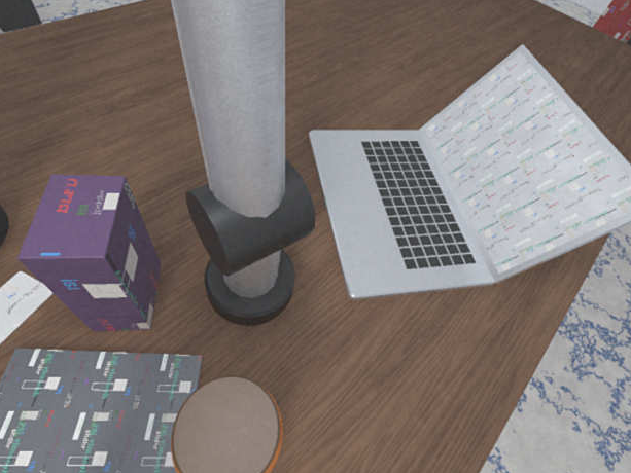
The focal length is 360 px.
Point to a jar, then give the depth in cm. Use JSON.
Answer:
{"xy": [226, 433], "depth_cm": 25.1}

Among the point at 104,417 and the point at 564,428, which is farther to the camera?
the point at 564,428

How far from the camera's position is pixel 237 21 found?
191 millimetres

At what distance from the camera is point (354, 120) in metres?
0.699

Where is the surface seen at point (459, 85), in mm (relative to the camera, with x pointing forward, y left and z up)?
(829, -331, 346)

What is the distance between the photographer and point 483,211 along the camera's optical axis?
558 millimetres

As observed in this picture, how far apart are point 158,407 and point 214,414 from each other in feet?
0.496

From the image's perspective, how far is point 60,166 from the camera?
532 mm

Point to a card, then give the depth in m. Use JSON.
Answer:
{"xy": [10, 308], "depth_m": 0.408}

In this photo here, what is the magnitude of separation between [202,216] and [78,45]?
0.647 metres

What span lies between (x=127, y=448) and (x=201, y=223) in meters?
0.232

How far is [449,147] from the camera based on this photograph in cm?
63.3

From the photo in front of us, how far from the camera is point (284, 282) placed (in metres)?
0.442

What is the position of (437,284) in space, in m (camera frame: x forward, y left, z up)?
(0.502, -0.171, -0.067)

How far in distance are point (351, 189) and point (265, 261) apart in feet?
0.856

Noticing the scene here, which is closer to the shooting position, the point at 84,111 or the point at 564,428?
the point at 84,111

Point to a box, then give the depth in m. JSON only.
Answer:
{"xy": [95, 252], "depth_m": 0.284}

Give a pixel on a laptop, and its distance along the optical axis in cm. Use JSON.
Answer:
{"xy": [472, 187], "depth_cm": 58.1}

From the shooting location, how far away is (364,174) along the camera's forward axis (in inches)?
23.73

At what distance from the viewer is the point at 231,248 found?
11.66 inches
